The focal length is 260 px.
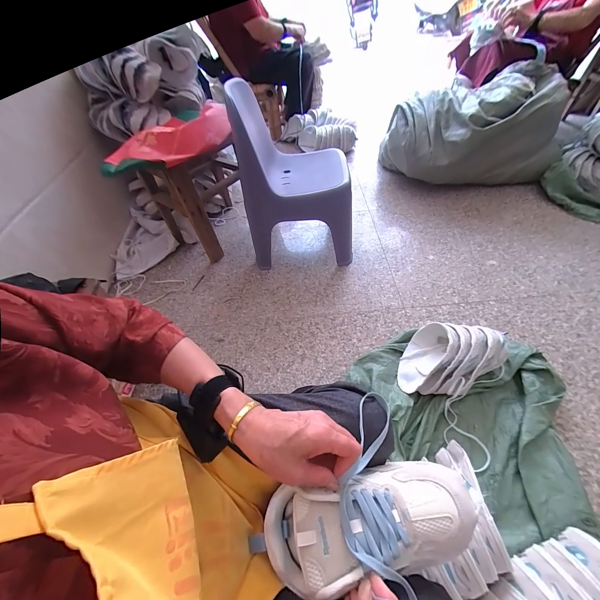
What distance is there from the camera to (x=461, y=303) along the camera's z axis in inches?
37.46

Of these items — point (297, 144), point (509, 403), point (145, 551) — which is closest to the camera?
point (145, 551)

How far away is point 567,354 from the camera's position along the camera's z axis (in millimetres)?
807

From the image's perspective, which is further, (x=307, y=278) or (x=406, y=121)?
(x=406, y=121)

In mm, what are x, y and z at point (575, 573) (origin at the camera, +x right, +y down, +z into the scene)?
(475, 471, 449)

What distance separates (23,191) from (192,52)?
0.770 metres

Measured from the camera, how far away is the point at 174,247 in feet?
3.816

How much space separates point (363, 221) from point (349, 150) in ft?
2.162

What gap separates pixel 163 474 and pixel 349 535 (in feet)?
0.641

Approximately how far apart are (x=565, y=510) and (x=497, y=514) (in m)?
0.137

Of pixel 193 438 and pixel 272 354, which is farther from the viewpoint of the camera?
pixel 272 354

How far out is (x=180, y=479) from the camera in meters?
0.253

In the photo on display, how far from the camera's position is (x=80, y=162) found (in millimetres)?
976

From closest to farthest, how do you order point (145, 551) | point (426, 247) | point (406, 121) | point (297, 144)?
point (145, 551) → point (426, 247) → point (406, 121) → point (297, 144)

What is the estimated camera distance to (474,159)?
1213 mm

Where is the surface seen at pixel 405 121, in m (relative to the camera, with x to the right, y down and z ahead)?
(0.520, -0.877, 1.285)

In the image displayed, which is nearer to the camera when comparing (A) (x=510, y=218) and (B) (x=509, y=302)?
(B) (x=509, y=302)

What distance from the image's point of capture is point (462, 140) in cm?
115.9

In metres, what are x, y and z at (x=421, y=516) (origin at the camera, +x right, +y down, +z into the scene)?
(0.131, 0.233, 0.280)

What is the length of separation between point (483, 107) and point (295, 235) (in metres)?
0.998

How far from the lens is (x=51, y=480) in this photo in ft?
0.596

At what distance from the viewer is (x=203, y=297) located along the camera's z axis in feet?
3.372

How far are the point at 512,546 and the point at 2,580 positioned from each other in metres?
0.839
